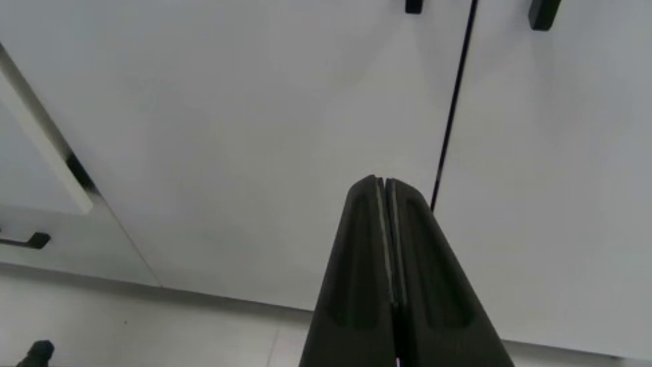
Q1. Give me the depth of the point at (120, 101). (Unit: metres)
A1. Roughly 0.395 metres

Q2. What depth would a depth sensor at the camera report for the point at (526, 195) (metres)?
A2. Roughly 0.384 metres

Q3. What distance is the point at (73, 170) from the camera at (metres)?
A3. Roughly 0.495 metres

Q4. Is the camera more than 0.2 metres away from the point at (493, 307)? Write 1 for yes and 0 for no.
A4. 1

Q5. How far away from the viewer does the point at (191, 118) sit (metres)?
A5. Roughly 0.395 metres

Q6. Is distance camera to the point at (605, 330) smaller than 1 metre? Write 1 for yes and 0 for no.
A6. 1

